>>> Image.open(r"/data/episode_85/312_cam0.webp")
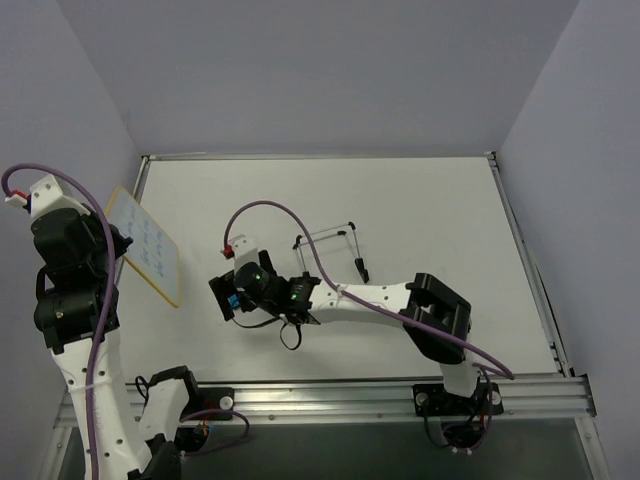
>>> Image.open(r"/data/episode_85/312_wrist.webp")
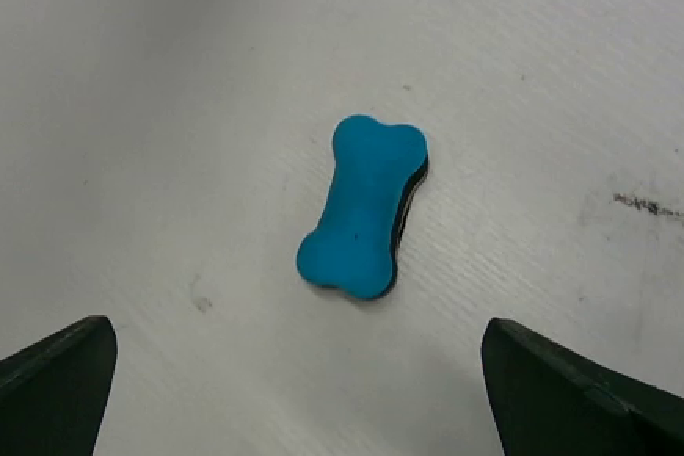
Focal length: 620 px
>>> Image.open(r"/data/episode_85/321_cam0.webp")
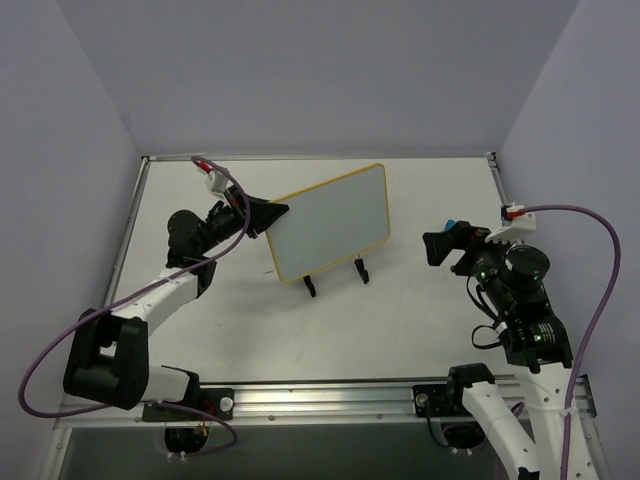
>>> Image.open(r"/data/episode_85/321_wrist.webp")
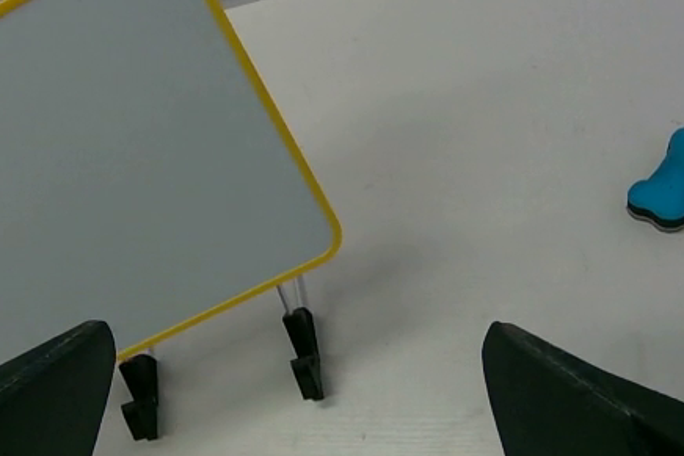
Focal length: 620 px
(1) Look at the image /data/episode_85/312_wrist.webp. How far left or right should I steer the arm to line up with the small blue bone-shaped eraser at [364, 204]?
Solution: The left-right offset of the small blue bone-shaped eraser at [364, 204] with respect to the end effector is 0.029 m to the right.
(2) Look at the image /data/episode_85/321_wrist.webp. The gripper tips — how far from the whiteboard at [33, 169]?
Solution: The straight-line distance between the gripper tips and the whiteboard at [33, 169] is 0.239 m.
